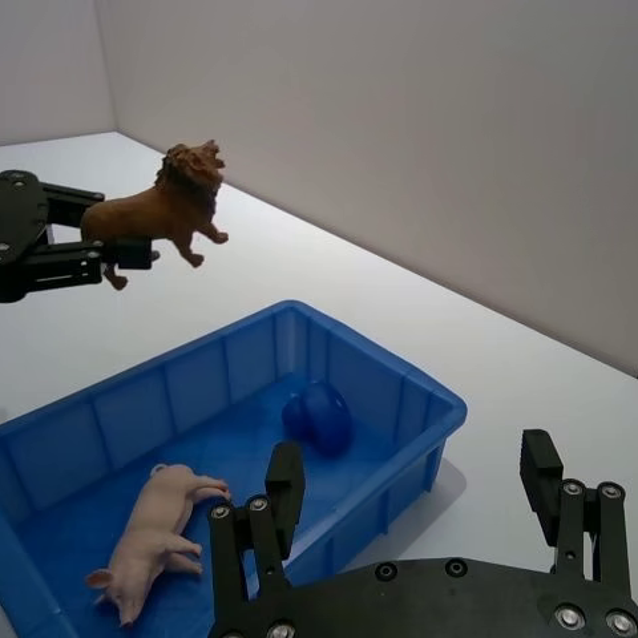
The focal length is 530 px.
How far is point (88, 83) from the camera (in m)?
0.883
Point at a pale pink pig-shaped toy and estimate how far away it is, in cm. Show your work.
Pixel: (152, 545)
Endpoints: (126, 525), (201, 571)
Size in the image = √((201 − 126)² + (571 − 525)²) = 88 px
Actual size ≈ 4.9 cm
Distance from the camera = focal length × actual size ÷ size in the image = 530 × 4.9 ÷ 88 = 29.5 cm
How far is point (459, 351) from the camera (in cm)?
51.3
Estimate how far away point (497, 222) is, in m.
0.552
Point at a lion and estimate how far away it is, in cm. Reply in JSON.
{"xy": [176, 209], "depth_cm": 30.0}
